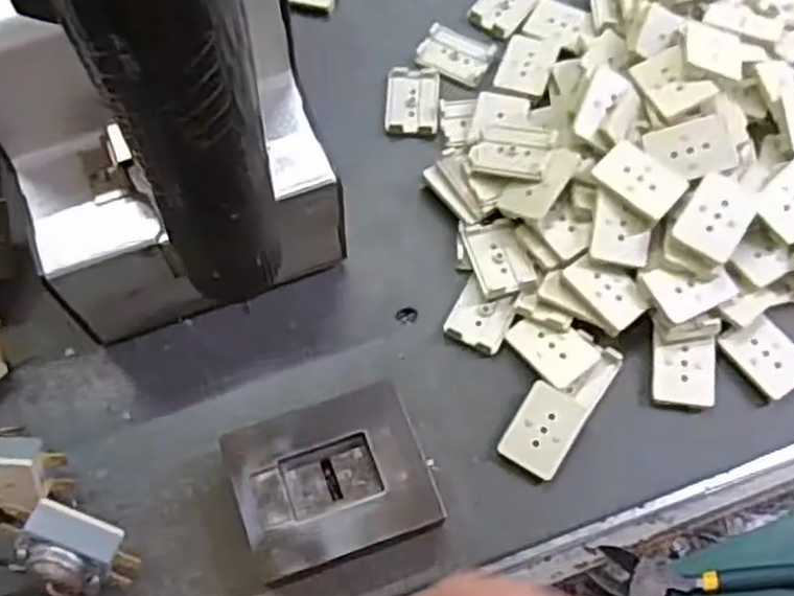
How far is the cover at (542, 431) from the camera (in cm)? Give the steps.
Endpoints: (567, 393), (522, 468)
Physical size ~ 3.9 cm
Size in the image = sqrt((567 - 522)**2 + (468 - 393)**2) = 87 px
Focal length ~ 810 px
Distance from the camera = focal length * physical size / size in the image = 810 * 3.9 / 87 = 36.3 cm
